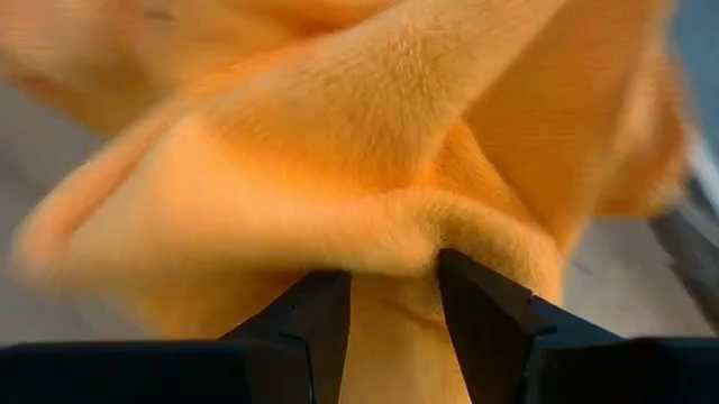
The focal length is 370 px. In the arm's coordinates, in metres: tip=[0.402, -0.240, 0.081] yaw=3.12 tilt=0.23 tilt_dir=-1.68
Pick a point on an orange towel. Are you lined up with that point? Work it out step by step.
Orange towel: at (371, 146)
Spot straight below the gripper: (401, 265)
Gap right in the picture ≈ -0.009 m
Gap up in the picture ≈ 0.035 m
Picture right, in the arm's axes = (cos(yaw), sin(yaw)) = (cos(3.12), sin(3.12)) = (-1.000, 0.022)
Picture up, in the arm's axes = (-sin(yaw), cos(yaw)) = (-0.022, -1.000)
Move = gap right × picture right + gap up × picture up = -0.009 × (-1.000, 0.022) + 0.035 × (-0.022, -1.000) = (0.008, -0.035) m
Goal = tip + move = (0.402, -0.240) + (0.008, -0.035) = (0.410, -0.275) m
Distance to move = √(0.008² + (-0.035)²) = 0.036 m
Lined up (within 0.02 m)? 0.036 ≥ 0.02, so no
